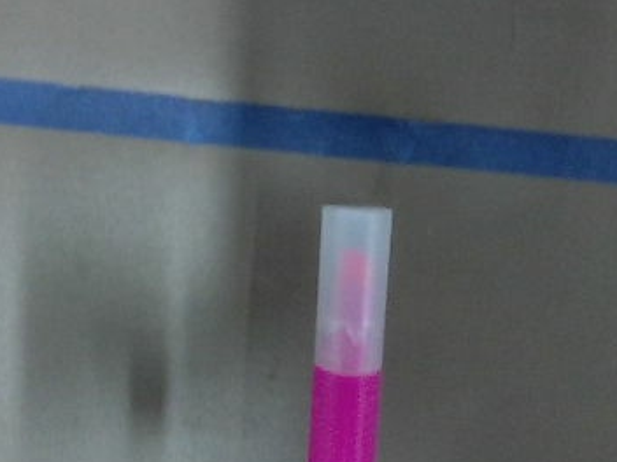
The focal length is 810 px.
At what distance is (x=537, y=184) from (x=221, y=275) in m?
0.07

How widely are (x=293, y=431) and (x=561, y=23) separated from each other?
0.11 meters

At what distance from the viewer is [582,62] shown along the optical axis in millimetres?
184

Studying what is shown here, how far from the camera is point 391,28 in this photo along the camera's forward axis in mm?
181

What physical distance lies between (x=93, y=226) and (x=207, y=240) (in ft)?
0.08

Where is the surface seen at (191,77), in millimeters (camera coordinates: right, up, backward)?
(-26, 34, -179)

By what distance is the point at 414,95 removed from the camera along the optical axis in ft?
0.60

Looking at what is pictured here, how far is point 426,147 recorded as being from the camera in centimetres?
18.4

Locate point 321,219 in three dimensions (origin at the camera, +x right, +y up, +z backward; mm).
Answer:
(3, 3, -184)

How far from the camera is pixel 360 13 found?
0.590ft

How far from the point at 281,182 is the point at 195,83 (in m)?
0.03

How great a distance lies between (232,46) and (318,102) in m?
0.02

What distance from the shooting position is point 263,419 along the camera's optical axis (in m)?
0.19

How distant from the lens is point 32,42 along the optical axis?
0.17 meters

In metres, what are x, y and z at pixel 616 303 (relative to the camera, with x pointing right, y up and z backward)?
(0.071, -0.017, -0.191)

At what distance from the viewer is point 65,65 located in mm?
176

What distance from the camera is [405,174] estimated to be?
0.18m

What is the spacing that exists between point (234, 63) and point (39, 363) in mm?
81
